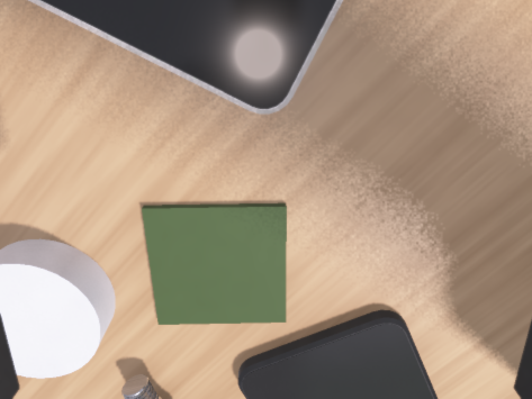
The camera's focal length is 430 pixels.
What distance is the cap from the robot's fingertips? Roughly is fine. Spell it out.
Eleven centimetres.
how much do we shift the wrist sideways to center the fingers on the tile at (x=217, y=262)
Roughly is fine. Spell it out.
Two centimetres to the left.
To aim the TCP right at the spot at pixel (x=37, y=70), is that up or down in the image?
Up.
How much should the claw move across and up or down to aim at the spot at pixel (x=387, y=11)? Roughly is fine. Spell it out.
Four centimetres to the right and seven centimetres up.
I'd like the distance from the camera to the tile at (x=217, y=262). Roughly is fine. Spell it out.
Seventeen centimetres.
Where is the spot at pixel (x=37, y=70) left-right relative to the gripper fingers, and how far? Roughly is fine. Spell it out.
Eight centimetres to the left.
